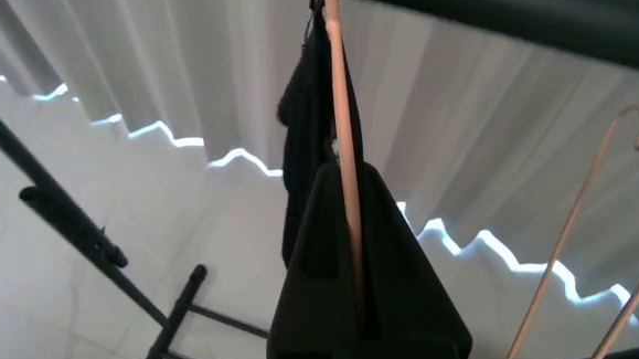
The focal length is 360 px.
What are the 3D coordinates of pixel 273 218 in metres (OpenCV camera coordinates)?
(-0.165, 0.138, 1.279)

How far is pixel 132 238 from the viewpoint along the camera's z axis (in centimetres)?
119.5

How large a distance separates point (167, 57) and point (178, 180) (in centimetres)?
44.8

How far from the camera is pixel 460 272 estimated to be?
1.213m

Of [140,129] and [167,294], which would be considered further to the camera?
[140,129]

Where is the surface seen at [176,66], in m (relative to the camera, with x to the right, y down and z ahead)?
(-0.450, -0.353, 1.115)

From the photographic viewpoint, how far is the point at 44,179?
46.7 cm

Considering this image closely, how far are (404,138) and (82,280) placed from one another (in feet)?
3.534

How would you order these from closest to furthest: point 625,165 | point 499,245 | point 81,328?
point 625,165
point 81,328
point 499,245

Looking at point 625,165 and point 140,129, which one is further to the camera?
point 140,129

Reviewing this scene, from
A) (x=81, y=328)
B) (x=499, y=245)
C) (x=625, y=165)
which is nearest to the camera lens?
(x=625, y=165)

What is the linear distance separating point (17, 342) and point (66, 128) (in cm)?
79.9

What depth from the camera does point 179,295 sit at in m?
1.108

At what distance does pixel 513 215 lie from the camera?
1.107 metres

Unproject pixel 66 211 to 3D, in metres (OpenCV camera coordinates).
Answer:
(-0.375, 0.048, 0.524)

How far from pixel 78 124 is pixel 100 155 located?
20.1 cm

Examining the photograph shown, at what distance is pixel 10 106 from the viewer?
4.749 feet

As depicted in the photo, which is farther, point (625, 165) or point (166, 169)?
point (166, 169)

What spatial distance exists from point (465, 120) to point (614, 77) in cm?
29.6

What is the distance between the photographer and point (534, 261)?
3.979ft

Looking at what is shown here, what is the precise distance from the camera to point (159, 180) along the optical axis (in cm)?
132.0

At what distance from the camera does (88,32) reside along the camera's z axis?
1.100 metres

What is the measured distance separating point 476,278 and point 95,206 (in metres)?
1.338
